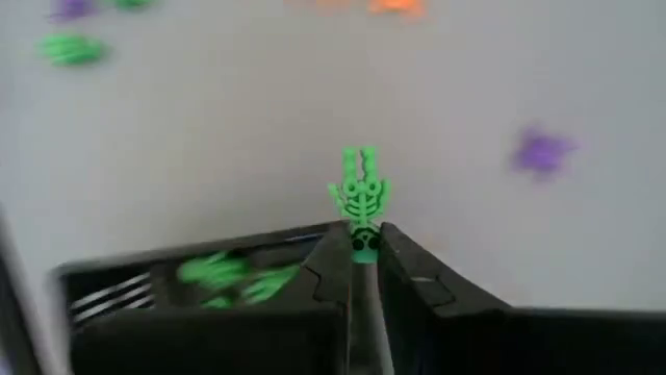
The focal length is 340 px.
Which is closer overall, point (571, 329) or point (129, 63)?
point (571, 329)

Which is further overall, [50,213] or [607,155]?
[50,213]

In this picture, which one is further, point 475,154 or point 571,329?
point 475,154

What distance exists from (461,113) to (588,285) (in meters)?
0.115

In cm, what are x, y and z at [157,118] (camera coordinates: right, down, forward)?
(-10.8, -4.2, 20.9)

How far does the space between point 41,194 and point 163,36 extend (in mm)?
134

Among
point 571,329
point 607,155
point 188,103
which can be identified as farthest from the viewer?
point 188,103

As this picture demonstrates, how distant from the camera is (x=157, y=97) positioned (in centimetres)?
20.8

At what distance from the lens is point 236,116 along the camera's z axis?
20.2cm

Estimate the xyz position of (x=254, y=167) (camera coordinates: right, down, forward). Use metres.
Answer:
(-0.046, -0.011, 0.202)

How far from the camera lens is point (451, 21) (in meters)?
0.182

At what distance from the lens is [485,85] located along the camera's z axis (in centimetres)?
18.1

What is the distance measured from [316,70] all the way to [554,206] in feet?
0.492

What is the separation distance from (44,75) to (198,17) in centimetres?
11.2

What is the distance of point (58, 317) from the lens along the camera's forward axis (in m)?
0.228

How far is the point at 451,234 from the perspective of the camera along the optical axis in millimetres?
188

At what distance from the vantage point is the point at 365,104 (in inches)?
7.51

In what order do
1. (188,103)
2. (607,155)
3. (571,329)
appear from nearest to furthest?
(571,329) < (607,155) < (188,103)

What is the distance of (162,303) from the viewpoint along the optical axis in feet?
0.580

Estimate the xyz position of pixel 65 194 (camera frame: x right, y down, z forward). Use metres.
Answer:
(-0.176, 0.005, 0.220)

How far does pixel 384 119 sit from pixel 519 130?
0.072 meters

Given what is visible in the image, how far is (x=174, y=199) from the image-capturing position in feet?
0.691

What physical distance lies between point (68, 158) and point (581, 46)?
31.0 cm
